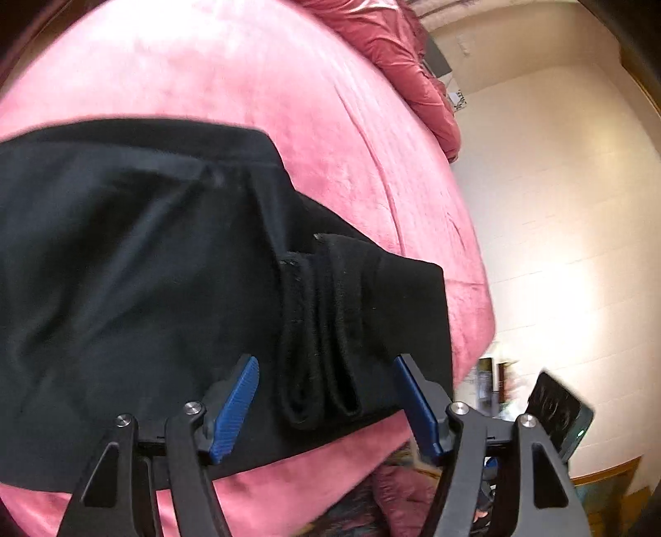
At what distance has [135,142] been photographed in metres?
0.12

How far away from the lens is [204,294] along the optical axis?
16.2 cm

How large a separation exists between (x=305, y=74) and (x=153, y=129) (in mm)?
338

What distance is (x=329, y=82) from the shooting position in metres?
0.39

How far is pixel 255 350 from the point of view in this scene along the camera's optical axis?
0.18 m

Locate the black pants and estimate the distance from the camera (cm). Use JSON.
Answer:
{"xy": [124, 269], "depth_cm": 12.2}

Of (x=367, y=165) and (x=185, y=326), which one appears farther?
(x=367, y=165)

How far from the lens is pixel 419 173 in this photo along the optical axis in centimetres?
62.7

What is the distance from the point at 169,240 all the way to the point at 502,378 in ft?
6.21

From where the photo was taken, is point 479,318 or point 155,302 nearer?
point 155,302

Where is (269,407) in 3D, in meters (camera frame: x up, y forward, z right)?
(-0.092, 0.178, -0.043)

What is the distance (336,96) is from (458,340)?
2.086 ft

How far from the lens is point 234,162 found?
18.9cm

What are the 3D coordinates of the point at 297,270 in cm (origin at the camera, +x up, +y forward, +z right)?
(1.4, 20.5, -2.3)

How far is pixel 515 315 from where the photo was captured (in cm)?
131.6

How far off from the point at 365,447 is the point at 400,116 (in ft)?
2.98

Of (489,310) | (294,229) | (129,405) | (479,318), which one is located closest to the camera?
(129,405)

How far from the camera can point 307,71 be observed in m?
0.34
